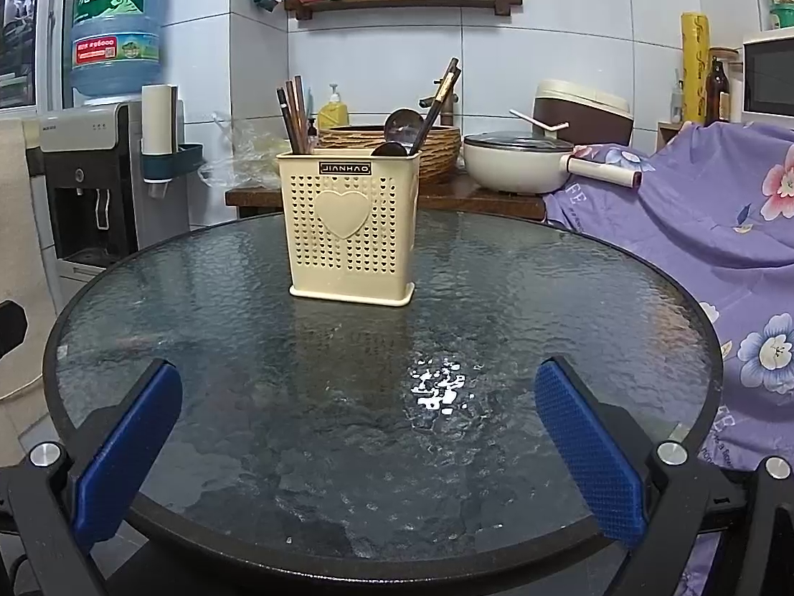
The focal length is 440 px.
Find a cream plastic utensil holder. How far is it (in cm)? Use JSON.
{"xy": [351, 205], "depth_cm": 43.8}
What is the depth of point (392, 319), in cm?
43.7
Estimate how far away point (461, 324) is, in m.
0.420
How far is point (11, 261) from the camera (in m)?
0.913
